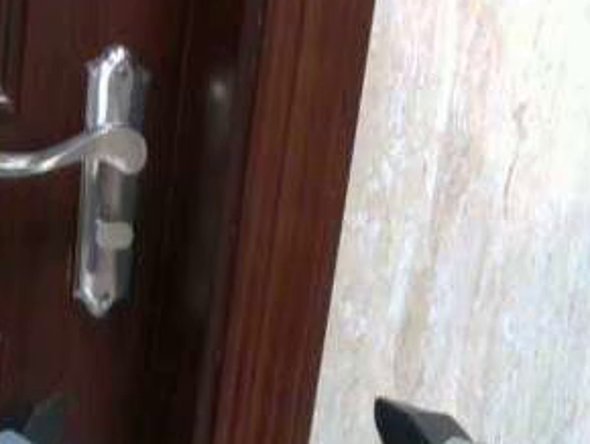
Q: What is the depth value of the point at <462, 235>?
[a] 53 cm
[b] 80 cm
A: a
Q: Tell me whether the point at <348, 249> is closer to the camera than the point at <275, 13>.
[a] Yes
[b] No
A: b
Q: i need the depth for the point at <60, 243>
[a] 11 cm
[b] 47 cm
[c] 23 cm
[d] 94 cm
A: b
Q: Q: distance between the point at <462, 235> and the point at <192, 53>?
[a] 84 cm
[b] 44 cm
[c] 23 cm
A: c
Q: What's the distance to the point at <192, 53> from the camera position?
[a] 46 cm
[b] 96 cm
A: a
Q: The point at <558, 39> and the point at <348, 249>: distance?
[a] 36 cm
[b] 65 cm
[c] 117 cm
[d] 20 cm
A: d
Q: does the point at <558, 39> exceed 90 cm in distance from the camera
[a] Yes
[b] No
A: b
